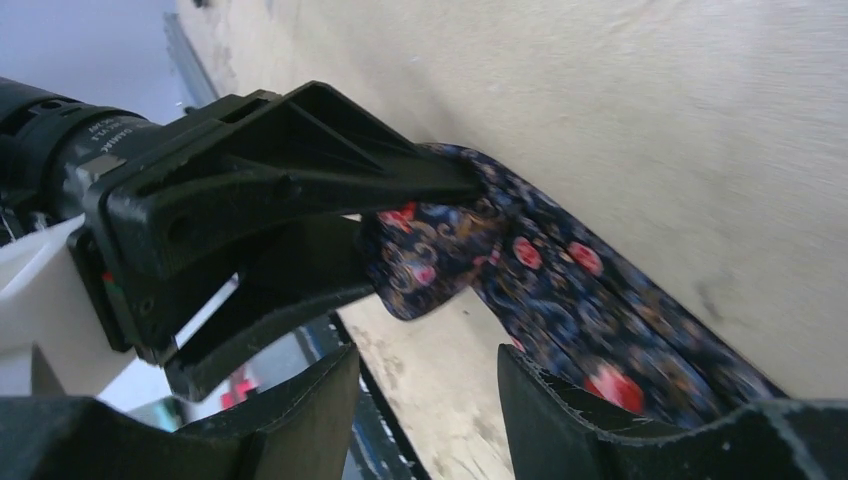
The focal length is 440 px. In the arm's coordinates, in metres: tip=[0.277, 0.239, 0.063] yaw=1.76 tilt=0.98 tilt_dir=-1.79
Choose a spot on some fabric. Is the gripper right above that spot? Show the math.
Fabric: at (590, 319)
Going straight down, the gripper lands at: (523, 307)
Gap right in the picture ≈ 0.029 m
Gap up in the picture ≈ 0.008 m (measured in the arm's xy plane; from this camera angle, the point appears below the landing spot)
Picture right, in the arm's axes = (cos(yaw), sin(yaw)) = (cos(1.76), sin(1.76)) = (-0.188, 0.982)
Picture up, in the arm's axes = (-sin(yaw), cos(yaw)) = (-0.982, -0.188)
Move = gap right × picture right + gap up × picture up = 0.029 × (-0.188, 0.982) + 0.008 × (-0.982, -0.188) = (-0.013, 0.027) m
New position = tip + move = (0.277, 0.239) + (-0.013, 0.027) = (0.264, 0.266) m
Length of the move = √((-0.013)² + 0.027²) = 0.030 m
Lined up (within 0.02 m)? 0.030 ≥ 0.02, so no
